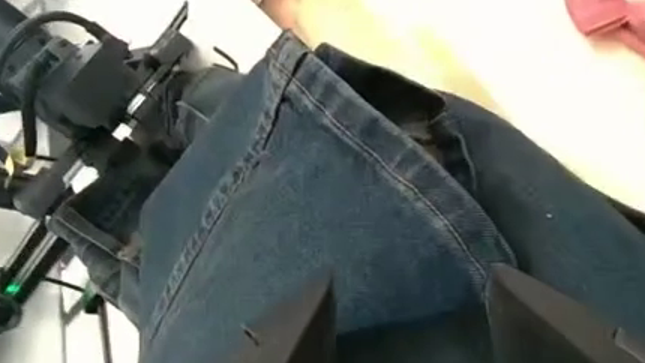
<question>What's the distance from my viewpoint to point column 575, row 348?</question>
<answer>0.065 meters.</answer>
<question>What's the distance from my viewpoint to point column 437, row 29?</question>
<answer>0.298 meters.</answer>
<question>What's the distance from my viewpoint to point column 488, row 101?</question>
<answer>0.260 meters.</answer>
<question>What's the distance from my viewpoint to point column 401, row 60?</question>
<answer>0.312 meters.</answer>
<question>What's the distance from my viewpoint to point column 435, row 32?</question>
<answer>0.299 meters.</answer>
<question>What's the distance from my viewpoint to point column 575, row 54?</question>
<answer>0.232 meters.</answer>
